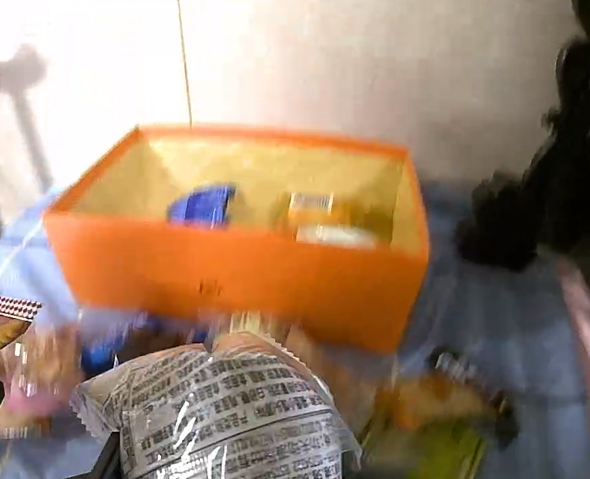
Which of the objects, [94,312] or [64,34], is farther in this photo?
[64,34]

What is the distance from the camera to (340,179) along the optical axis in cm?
50.1

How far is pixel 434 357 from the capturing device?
35.2 cm

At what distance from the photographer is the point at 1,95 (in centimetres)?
54.9

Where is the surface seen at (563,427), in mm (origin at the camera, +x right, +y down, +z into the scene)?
(258, 151, 304)

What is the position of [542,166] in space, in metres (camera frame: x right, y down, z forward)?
(0.277, -0.095, 0.407)

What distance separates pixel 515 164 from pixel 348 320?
0.343 metres

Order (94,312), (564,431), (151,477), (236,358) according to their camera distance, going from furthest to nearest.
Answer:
(94,312)
(564,431)
(236,358)
(151,477)

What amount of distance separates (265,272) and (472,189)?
35.3 cm

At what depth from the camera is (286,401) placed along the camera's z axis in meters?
0.099

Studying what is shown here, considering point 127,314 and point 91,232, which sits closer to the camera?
point 91,232

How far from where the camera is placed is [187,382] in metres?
0.099

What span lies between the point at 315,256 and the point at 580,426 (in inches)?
11.82

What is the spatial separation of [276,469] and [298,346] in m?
0.197

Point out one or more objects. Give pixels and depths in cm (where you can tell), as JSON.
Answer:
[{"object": "orange box", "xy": [236, 274], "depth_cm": 33.4}, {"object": "round clear-wrapped snack", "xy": [228, 456]}, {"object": "blue packet", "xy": [201, 206], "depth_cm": 48.1}]

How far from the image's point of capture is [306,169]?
0.502 metres

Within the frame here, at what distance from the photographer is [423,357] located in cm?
36.3

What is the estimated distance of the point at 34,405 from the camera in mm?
255
